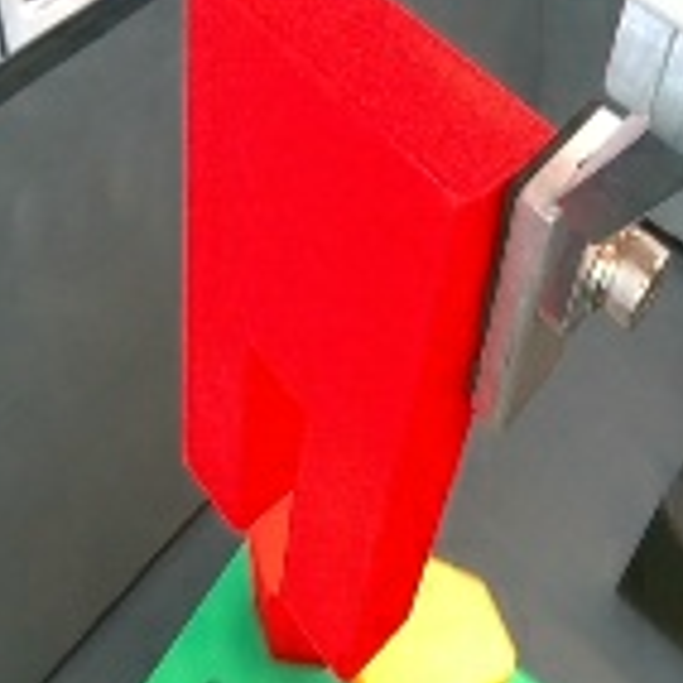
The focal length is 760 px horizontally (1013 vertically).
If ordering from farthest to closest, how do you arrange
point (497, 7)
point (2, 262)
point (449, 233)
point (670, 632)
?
1. point (497, 7)
2. point (670, 632)
3. point (2, 262)
4. point (449, 233)

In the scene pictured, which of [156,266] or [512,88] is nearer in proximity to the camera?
[156,266]

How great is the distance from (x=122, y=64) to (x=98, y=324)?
11.3 centimetres

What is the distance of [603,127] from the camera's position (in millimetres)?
111

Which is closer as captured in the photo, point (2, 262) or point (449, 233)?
point (449, 233)

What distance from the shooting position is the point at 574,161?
0.109 meters

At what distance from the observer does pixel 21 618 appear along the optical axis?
400mm

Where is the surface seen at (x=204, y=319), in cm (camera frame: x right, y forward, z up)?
(-3.0, 16.7, 0.3)

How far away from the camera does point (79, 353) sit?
420 mm

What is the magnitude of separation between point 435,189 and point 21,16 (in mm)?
533

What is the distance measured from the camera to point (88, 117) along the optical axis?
42.5 centimetres

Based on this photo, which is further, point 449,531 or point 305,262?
point 449,531

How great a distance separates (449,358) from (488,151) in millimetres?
27

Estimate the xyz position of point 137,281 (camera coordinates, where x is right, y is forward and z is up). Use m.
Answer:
(-0.120, 0.441, 0.026)

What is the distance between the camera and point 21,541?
0.402m

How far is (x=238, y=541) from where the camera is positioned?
0.459 m

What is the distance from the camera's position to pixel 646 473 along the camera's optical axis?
490 millimetres

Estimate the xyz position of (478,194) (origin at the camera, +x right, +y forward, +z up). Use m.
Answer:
(0.019, 0.106, 0.015)

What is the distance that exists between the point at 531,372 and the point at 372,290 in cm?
2.9

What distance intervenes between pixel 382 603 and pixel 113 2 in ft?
1.300

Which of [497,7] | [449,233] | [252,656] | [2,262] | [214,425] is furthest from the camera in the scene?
[497,7]

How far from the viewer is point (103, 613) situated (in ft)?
1.415

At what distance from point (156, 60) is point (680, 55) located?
1.315 feet
